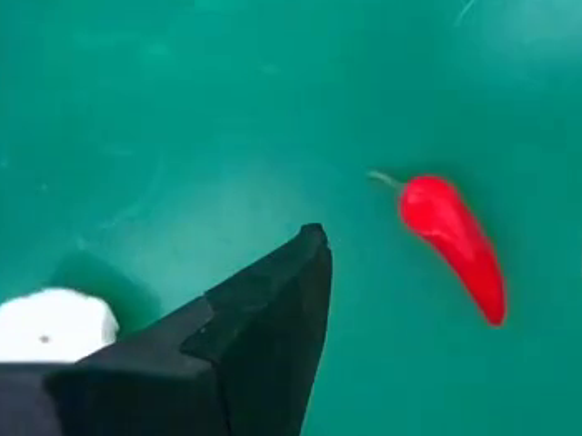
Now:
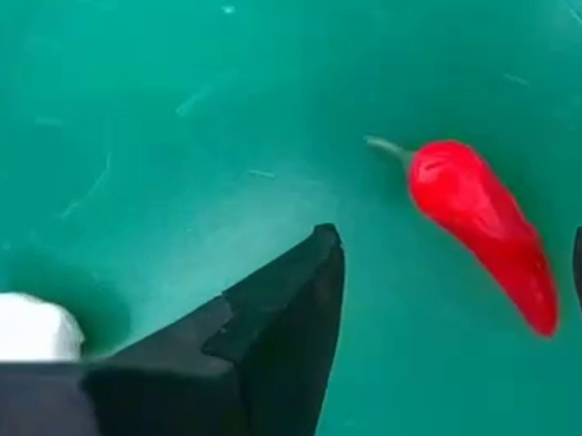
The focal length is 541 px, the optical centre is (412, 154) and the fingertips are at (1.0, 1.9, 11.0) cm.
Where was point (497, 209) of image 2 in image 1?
[464, 225]
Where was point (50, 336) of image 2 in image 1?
[97, 324]
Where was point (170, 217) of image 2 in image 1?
[201, 226]
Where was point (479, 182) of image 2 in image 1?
[451, 206]
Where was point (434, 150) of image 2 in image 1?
[419, 183]
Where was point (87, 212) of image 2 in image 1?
[130, 221]
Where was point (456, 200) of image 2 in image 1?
[433, 220]
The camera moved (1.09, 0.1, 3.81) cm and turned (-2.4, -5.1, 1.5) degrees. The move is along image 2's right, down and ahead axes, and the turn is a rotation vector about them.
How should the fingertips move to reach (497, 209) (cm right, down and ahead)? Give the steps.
In image 1: (464, 225)
Lens distortion: small
Corrected for the turn = (464, 225) rotated by (2.4, 5.1, -1.5) degrees = (514, 201)
Disparity in x = 514 - 497 = 17 px
Pixels from centre = 514 - 412 = 102 px
Depth = (focal length · move right - pixels from centre · move ahead) / disparity = (541 · 1.09 - 102 · 3.81) / 17 = (589.69 - 388.62) / 17 = 201.07 / 17 = 11.8 cm
Right of the camera = (x - centre x) · depth / focal length = (497 - 412) · 11.8 / 541 = 1.9 cm
Down from the camera = (y - centre y) · depth / focal length = (209 - 154) · 11.8 / 541 = 1.2 cm
Offset = (right, down, depth) - fingertips = (1.9, 1.2, 11.8) - (1.0, 1.9, 11.0) = (0.9, -0.7, 0.8) cm
Between the fingers? maybe
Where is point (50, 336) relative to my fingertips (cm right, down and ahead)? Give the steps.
In image 1: (97, 324)
Lens distortion: small
Corrected for the turn = (97, 324) rotated by (2.4, 5.1, -1.5) degrees = (166, 299)
Disparity in x = 166 - 50 = 116 px
Pixels from centre = 166 - 412 = -246 px
Depth = (focal length · move right - pixels from centre · move ahead) / disparity = (541 · 1.09 - (-246) · 3.81) / 116 = (589.69 - (-937.26)) / 116 = 1526.95 / 116 = 13.2 cm
Right of the camera = (x - centre x) · depth / focal length = (50 - 412) · 13.2 / 541 = -8.8 cm
Down from the camera = (y - centre y) · depth / focal length = (336 - 154) · 13.2 / 541 = 4.4 cm
Offset = (right, down, depth) - fingertips = (-8.8, 4.4, 13.2) - (1.0, 1.9, 11.0) = (-9.8, 2.5, 2.2) cm
Between the fingers? no
